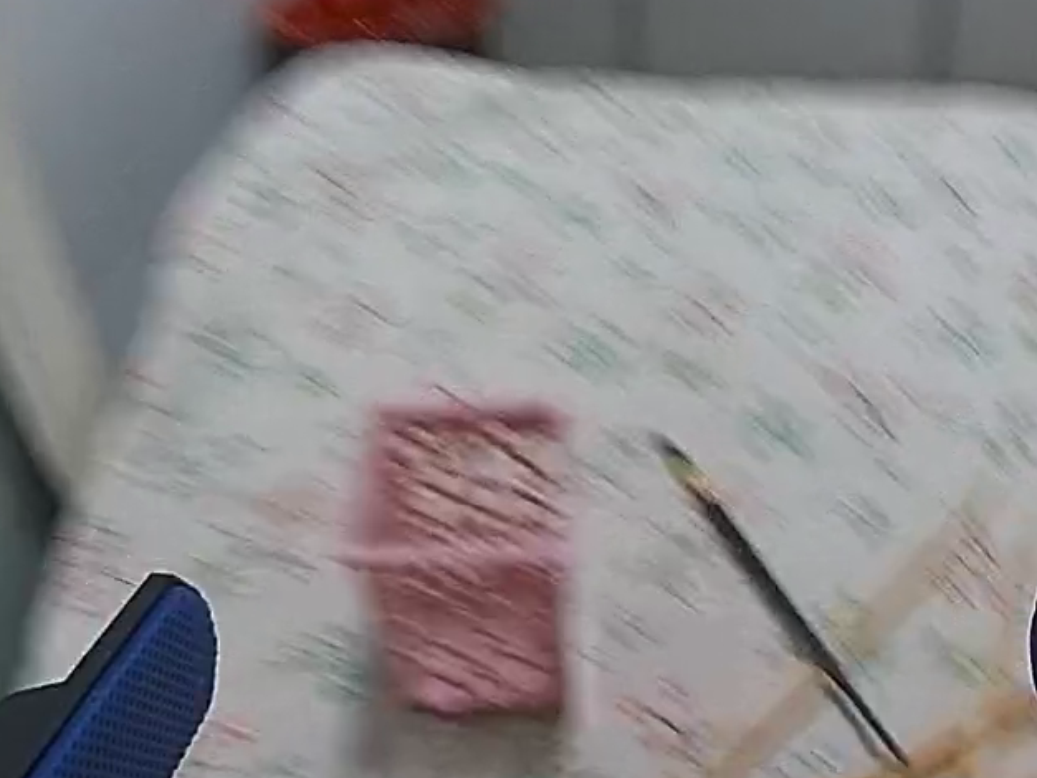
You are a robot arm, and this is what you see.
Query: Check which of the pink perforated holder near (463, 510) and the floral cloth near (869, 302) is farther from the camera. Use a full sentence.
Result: Depth comparison of the pink perforated holder near (463, 510) and the floral cloth near (869, 302): the farther is the floral cloth.
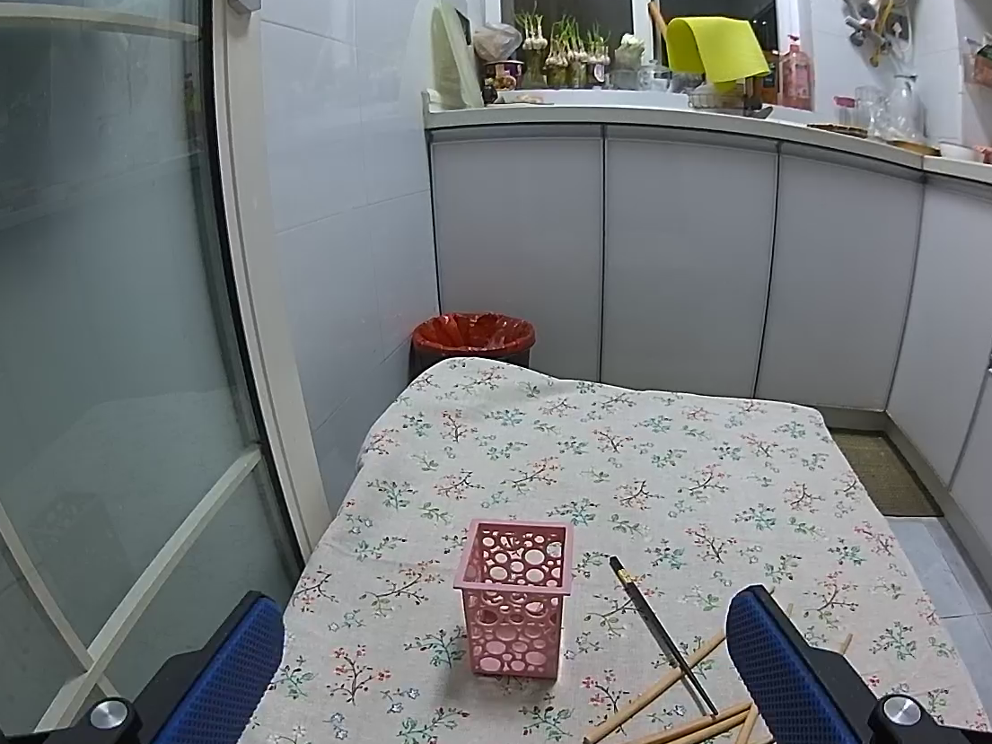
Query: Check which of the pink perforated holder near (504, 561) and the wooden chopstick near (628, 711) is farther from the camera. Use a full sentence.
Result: Depth comparison of the pink perforated holder near (504, 561) and the wooden chopstick near (628, 711): the farther is the pink perforated holder.
